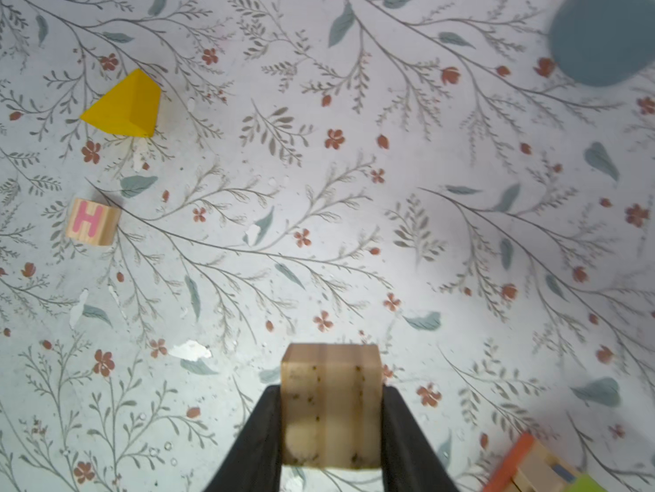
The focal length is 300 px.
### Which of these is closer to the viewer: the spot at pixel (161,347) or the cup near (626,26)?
cup near (626,26)

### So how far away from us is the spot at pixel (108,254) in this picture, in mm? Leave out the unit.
247

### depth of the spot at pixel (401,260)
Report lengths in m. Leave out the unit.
0.229

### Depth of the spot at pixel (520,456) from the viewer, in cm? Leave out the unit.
20.5

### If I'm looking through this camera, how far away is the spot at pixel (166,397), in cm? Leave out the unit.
23.7

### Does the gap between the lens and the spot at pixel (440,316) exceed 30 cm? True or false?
false

